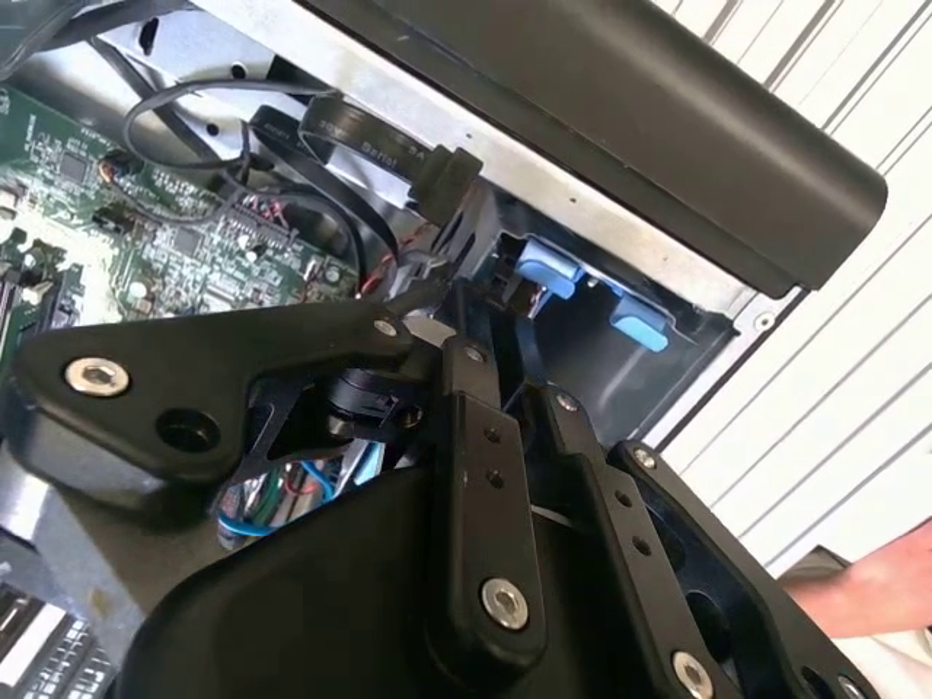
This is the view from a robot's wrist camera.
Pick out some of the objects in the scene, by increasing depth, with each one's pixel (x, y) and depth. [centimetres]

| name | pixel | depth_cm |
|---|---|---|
| black ribbon cable | [328, 118] | 10.5 |
| blue plastic clip | [539, 264] | 15.0 |
| blue plastic clip | [637, 319] | 15.6 |
| black cable | [166, 96] | 18.6 |
| black cable | [112, 56] | 25.5 |
| black cable | [306, 197] | 27.5 |
| black cable | [224, 206] | 27.7 |
| green circuit board | [64, 229] | 29.1 |

